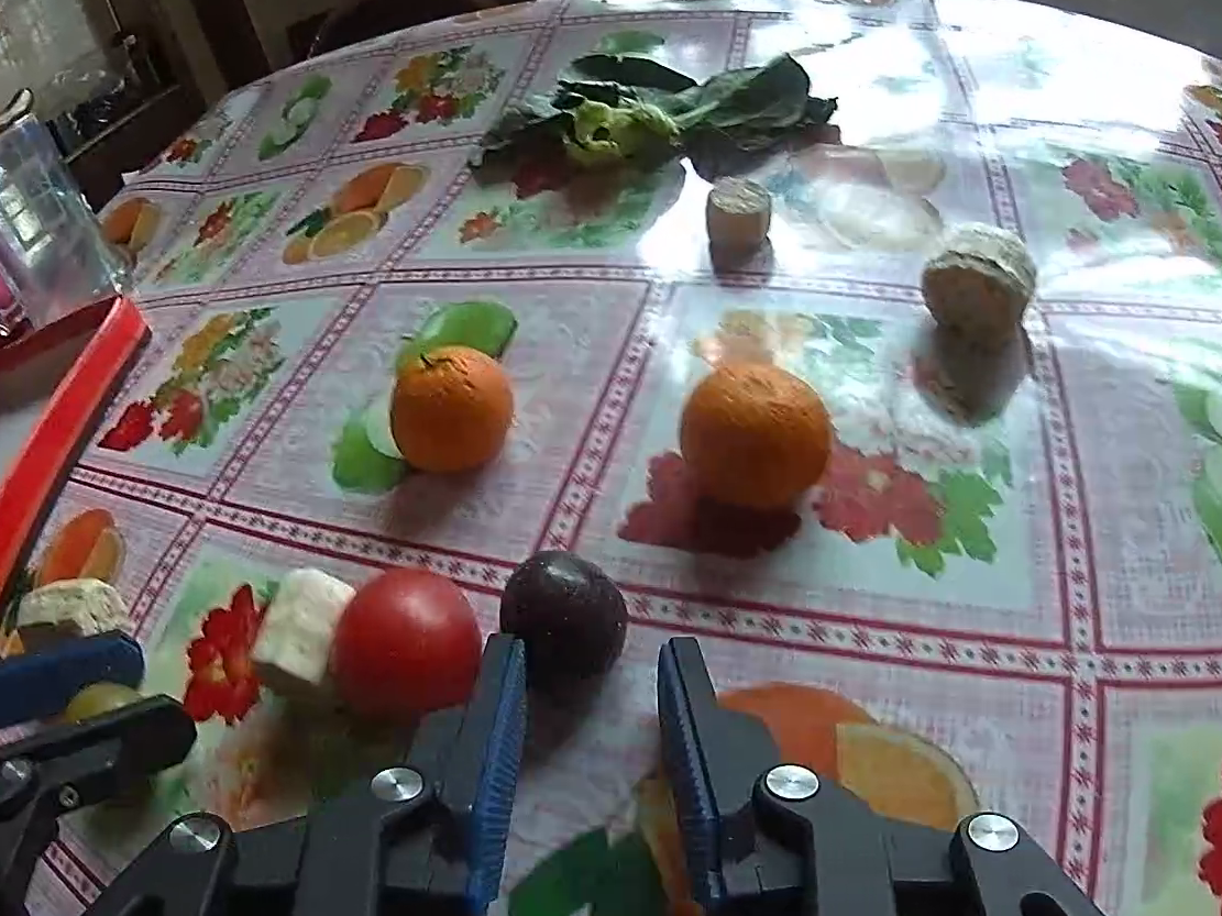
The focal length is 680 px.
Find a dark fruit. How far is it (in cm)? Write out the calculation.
Location: (560, 605)
Endpoints: (531, 557), (597, 676)
Span in pixels = √((597 - 531)² + (676 - 557)²) = 136 px
True span ≈ 2.7 cm
Depth = focal length · true span / span in pixels = 680 · 2.7 / 136 = 13.5 cm
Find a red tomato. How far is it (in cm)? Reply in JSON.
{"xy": [407, 644], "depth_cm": 12.3}
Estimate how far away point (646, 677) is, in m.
0.135
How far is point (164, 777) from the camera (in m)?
0.137
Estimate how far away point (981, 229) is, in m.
0.165
